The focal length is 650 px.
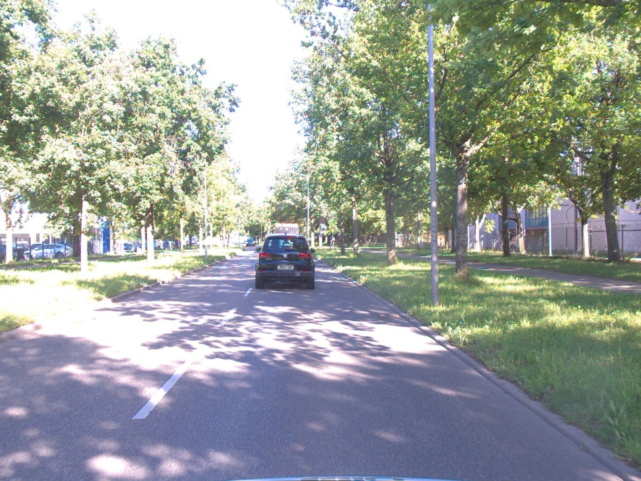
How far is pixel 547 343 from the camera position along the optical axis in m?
8.48

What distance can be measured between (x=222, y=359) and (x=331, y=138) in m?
21.2

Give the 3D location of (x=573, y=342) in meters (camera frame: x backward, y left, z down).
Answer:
(-8.37, -3.26, 1.25)

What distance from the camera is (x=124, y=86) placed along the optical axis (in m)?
24.3

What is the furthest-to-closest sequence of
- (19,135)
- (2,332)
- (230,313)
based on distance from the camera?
(19,135)
(230,313)
(2,332)

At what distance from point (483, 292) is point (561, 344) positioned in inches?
291

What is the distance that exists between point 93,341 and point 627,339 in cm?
790

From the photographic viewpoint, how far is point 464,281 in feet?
61.8

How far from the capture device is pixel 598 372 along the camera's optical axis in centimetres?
672

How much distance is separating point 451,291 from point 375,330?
567cm

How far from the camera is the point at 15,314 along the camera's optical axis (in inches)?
502

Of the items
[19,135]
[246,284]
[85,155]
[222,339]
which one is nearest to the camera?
[222,339]

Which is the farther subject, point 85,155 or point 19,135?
point 85,155

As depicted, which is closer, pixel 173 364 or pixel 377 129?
pixel 173 364

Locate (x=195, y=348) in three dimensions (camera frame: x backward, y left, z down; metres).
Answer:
(-9.23, 1.78, 1.47)

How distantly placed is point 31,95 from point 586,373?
485 inches

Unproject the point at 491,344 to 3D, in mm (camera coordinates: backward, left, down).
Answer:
(-8836, -2328, 1344)

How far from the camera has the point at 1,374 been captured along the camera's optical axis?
314 inches

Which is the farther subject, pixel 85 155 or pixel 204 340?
pixel 85 155

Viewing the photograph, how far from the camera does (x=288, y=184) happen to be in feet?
246

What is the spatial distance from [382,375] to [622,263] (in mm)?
20317

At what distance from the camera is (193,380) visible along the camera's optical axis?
7.10 metres

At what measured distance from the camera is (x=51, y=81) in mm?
13864
